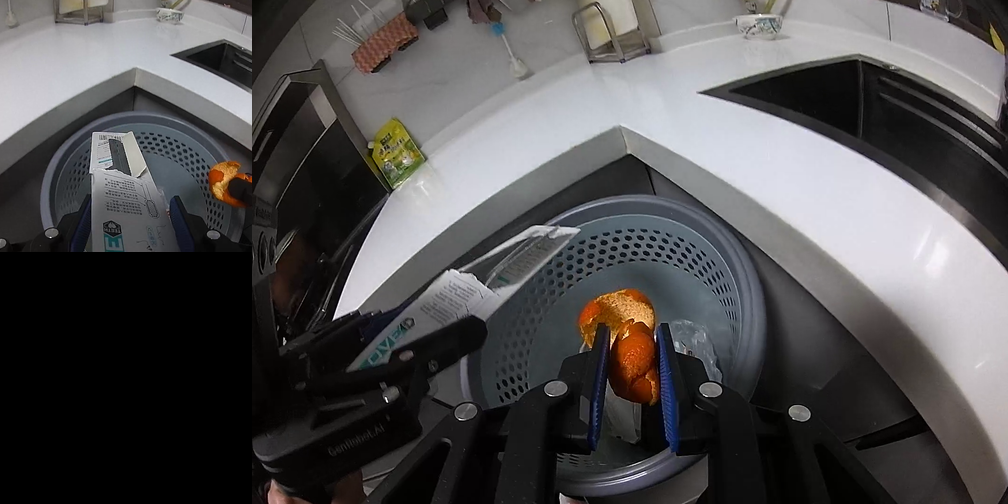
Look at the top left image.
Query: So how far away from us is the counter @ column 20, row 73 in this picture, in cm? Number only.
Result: 28.0
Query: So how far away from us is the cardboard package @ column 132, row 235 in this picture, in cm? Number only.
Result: 8.7
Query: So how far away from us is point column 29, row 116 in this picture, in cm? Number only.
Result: 18.9
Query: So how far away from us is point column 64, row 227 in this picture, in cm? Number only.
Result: 7.8
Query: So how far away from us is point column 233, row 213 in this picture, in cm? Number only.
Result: 18.9
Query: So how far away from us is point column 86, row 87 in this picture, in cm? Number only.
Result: 23.1
